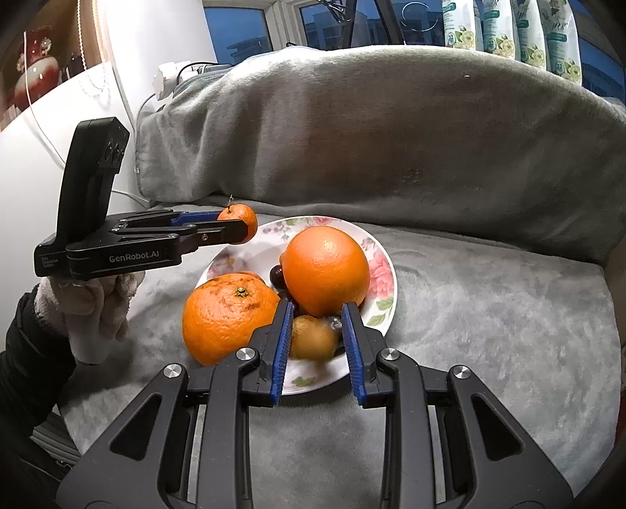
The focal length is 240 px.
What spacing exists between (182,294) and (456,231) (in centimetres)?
31.7

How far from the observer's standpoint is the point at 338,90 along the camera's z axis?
18.4cm

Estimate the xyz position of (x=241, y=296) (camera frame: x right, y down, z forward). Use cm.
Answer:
(-4.4, 3.0, 13.8)

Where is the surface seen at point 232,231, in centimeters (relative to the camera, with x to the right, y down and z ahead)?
(-6.4, -1.2, 18.0)

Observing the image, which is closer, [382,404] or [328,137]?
[382,404]

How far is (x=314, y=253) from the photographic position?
0.163 meters

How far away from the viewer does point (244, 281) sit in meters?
0.152

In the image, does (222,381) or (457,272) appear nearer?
(222,381)

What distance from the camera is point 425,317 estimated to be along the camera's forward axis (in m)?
0.173

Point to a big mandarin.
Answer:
(227, 313)

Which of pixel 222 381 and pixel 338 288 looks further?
pixel 338 288

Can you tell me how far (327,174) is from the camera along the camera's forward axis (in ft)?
0.851

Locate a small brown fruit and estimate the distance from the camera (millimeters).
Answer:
(311, 339), 146 millimeters

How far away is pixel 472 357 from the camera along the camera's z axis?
0.448 ft

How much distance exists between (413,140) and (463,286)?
139 mm

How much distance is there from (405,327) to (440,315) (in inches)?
1.25

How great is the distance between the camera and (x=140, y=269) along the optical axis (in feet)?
0.380

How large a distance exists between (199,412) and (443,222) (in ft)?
0.966

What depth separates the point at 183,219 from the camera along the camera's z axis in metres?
0.193
